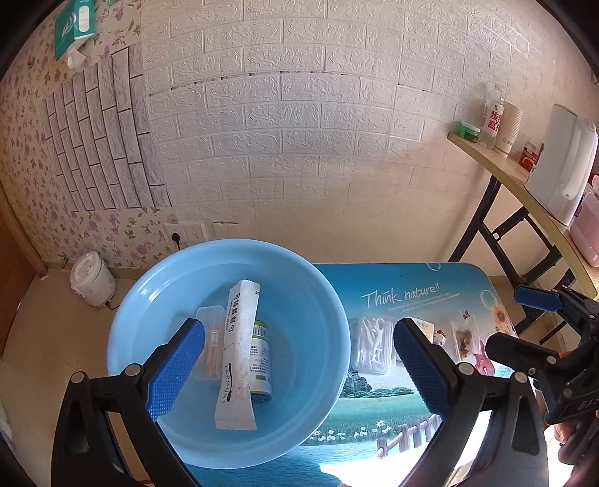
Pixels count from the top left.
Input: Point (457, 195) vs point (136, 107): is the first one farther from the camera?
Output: Yes
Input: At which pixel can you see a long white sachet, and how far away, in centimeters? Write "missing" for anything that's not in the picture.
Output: (239, 352), 20.2 cm
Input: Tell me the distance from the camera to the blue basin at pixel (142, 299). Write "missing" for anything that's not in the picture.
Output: It's roughly 22.7 cm from the lens.
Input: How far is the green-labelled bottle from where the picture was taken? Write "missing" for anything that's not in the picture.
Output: Close to 22.7 cm.
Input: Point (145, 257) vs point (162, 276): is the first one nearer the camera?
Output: No
